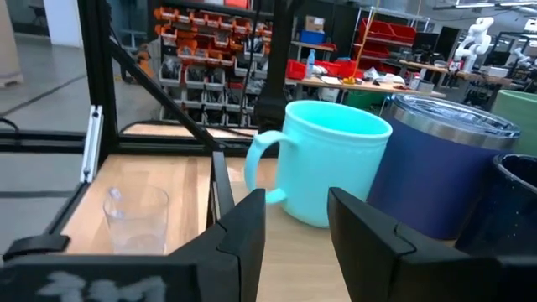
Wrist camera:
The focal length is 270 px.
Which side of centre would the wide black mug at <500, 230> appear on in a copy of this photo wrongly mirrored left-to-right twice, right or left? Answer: right
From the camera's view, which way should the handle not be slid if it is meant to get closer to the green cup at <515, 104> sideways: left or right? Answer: left
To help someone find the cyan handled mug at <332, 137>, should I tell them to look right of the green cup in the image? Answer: no
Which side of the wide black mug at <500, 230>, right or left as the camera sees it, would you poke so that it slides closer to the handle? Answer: right
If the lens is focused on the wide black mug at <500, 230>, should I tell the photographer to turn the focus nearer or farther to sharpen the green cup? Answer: farther
